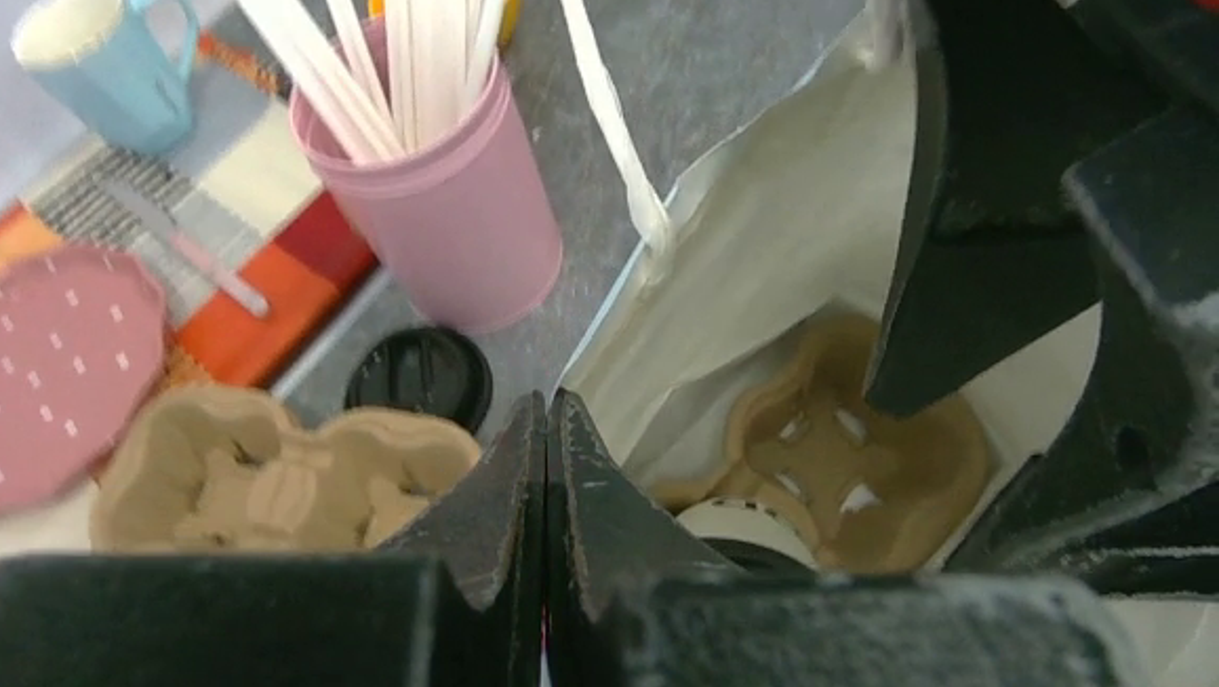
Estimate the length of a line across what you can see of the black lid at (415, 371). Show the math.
Actual size ≈ 8.0 cm
Endpoints: (363, 361), (491, 387)
Size in pixels = sqrt((491 - 363)^2 + (387 - 361)^2) = 131 px
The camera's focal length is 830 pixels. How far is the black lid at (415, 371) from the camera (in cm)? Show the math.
Depth = focal length * actual size / size in pixels = 830 * 8.0 / 131 = 50.7 cm
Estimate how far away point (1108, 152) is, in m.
0.08
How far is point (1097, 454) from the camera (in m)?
0.11
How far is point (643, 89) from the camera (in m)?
0.57
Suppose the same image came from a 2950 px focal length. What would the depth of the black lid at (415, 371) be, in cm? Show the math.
Depth = focal length * actual size / size in pixels = 2950 * 8.0 / 131 = 180.2 cm
